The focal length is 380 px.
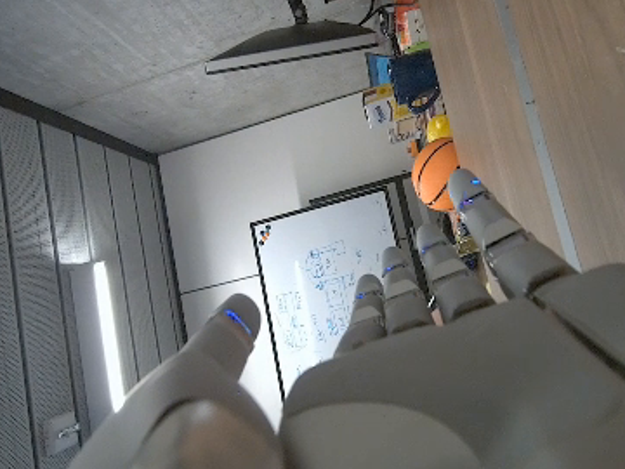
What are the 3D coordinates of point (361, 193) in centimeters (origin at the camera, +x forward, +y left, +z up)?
(193.0, -25.4, 19.0)

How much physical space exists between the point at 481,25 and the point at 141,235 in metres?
2.252

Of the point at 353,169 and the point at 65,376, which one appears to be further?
the point at 353,169

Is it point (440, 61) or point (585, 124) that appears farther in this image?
point (440, 61)

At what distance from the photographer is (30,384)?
152.3 centimetres

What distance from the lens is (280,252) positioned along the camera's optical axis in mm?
2039

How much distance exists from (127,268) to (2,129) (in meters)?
0.791

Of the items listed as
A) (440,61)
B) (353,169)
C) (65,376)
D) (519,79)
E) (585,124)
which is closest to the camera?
(585,124)

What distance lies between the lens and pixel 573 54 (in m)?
0.192

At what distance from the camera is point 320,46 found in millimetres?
778

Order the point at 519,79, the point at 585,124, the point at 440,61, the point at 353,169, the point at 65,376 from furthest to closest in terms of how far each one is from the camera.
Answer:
1. the point at 353,169
2. the point at 65,376
3. the point at 440,61
4. the point at 519,79
5. the point at 585,124

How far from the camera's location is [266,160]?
2.379m

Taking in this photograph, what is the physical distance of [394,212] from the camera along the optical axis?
1.884m

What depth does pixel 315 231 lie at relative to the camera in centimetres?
198.6

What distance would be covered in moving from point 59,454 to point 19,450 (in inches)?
6.29

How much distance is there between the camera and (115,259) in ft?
6.747

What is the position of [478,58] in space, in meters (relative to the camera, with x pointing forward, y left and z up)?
(0.343, -0.151, 0.147)

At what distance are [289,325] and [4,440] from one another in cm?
115.6

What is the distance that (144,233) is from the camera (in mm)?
2302

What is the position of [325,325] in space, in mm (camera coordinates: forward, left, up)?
(1937, -70, -420)

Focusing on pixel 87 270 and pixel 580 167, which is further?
pixel 87 270

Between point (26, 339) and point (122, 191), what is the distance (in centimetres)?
89.4

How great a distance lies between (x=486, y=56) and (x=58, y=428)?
190.0 centimetres
